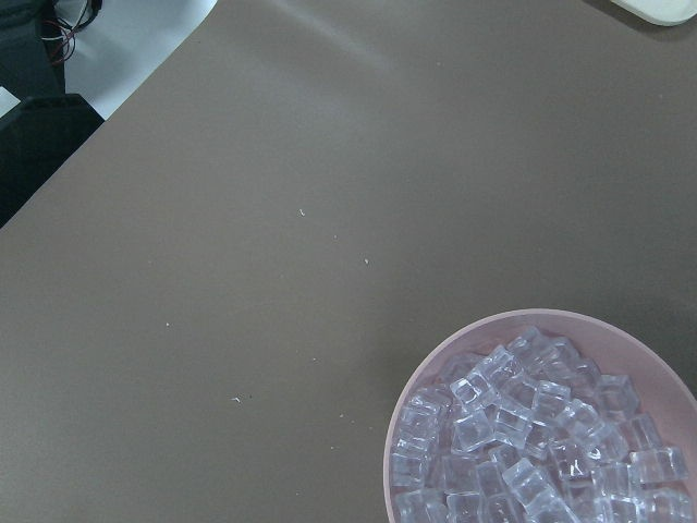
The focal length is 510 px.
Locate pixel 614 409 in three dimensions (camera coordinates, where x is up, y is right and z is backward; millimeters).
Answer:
(-99, 182, -347)

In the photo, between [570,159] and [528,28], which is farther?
[528,28]

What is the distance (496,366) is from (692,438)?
0.126 meters

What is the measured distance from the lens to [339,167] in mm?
455

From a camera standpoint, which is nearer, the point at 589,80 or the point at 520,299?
the point at 520,299

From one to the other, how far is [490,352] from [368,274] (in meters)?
0.123

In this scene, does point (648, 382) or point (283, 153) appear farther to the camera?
point (283, 153)

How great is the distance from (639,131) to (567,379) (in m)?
0.249

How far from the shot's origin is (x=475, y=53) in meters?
0.478

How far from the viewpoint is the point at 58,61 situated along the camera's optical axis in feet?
1.970

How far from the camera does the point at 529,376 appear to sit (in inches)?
13.88

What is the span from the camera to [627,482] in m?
0.331

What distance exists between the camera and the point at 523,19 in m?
0.486

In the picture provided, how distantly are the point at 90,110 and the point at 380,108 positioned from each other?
0.272 meters

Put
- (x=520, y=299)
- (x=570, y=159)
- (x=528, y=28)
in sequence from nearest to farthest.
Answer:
(x=520, y=299) → (x=570, y=159) → (x=528, y=28)

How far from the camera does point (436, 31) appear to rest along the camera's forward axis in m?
0.485

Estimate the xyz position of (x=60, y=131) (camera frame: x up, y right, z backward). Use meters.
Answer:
(0.123, -0.266, -0.466)

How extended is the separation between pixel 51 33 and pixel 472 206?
527mm

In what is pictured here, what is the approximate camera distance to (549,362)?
0.353m

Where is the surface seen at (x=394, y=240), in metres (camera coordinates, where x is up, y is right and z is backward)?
(0.021, 0.040, -0.438)

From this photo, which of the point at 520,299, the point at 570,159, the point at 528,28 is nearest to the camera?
the point at 520,299

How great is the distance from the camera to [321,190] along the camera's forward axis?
451 mm

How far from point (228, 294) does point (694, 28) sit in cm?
50.1
